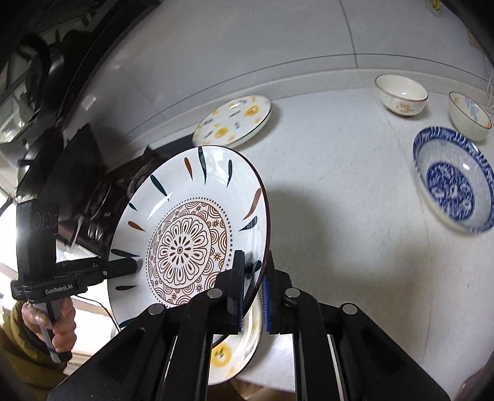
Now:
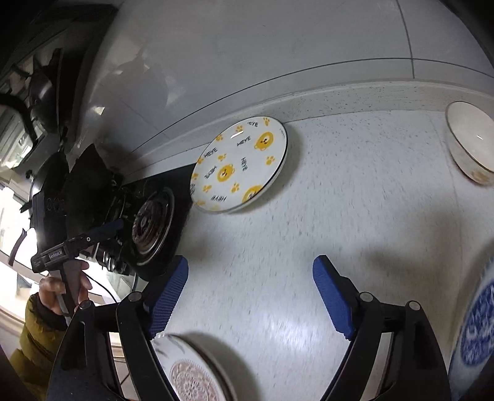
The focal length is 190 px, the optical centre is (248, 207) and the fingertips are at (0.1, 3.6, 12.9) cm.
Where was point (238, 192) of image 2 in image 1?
[234, 139]
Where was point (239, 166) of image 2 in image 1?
[233, 127]
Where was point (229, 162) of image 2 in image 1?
[224, 126]
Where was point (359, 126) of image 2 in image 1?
[319, 98]
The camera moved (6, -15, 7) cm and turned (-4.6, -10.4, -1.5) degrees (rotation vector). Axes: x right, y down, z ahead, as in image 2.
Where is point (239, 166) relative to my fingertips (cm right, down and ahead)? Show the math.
Match in image 1: (233, 127)
Lens distortion: too large to triangulate
Estimated depth: about 33.9 cm
Right of the camera: about -1.5 cm
Down from the camera: about -7.6 cm
Offset = (right, down, depth) - fingertips = (-1.5, -7.6, 33.9) - (0.1, 3.6, 12.9) = (-1.6, -11.2, 21.0) cm
Is that point where the fingertips would close? no
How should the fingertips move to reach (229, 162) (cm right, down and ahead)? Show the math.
Match in image 1: (224, 126)
Lens distortion: too large to triangulate
Estimated depth: about 35.7 cm
Right of the camera: about -3.5 cm
Down from the camera: about -8.8 cm
Offset = (right, down, depth) - fingertips = (-3.5, -8.8, 35.7) - (0.1, 3.6, 12.9) = (-3.6, -12.4, 22.8) cm
Is that point where the fingertips would close? no
